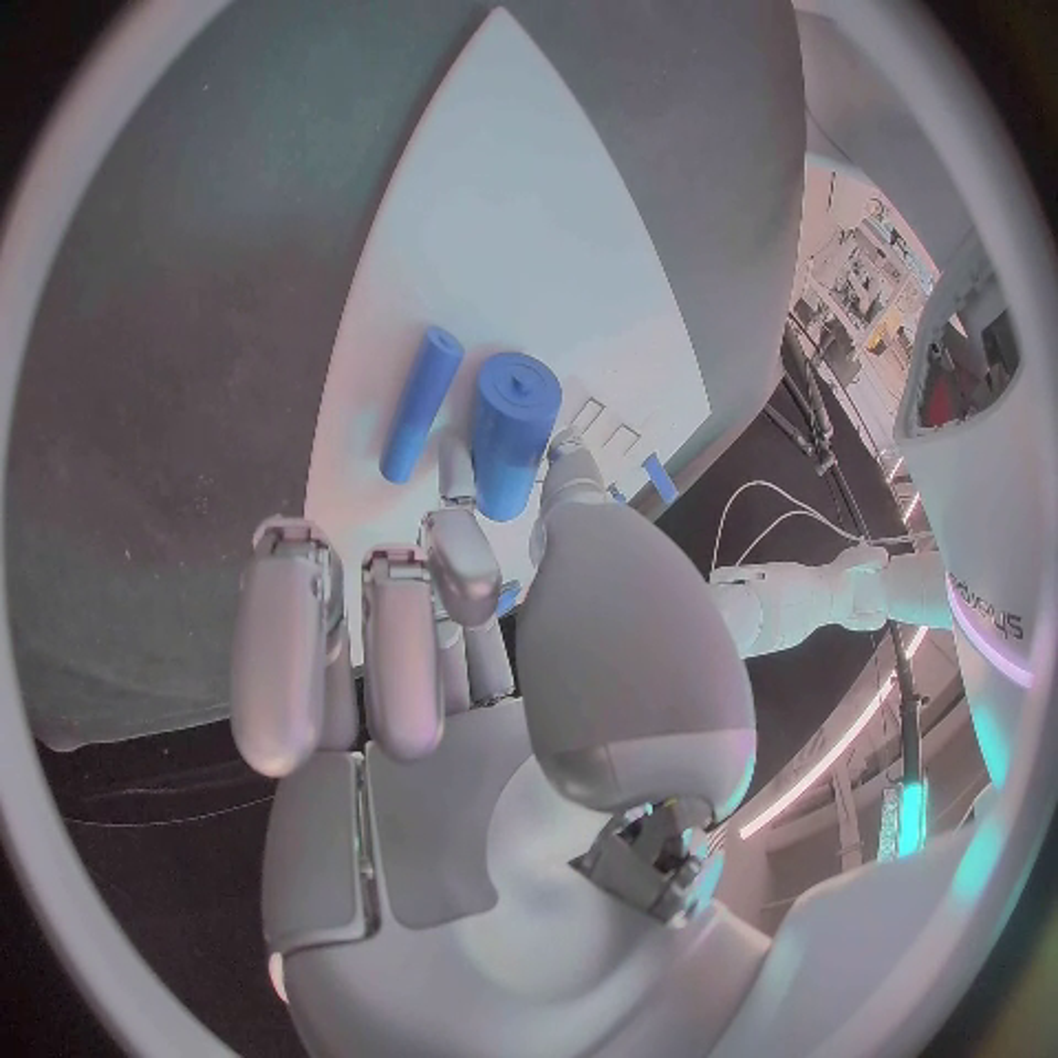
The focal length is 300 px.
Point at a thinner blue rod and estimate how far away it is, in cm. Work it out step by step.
Location: (419, 402)
Edge pixels: (387, 480), (448, 333)
Span in pixels = sqrt((448 - 387)**2 + (480 - 333)**2) = 159 px
Real span ~ 5.0 cm
Distance = focal length * real span / span in pixels = 300 * 5.0 / 159 = 9.4 cm
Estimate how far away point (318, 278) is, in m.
0.06
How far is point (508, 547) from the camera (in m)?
0.27
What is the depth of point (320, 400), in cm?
8.6
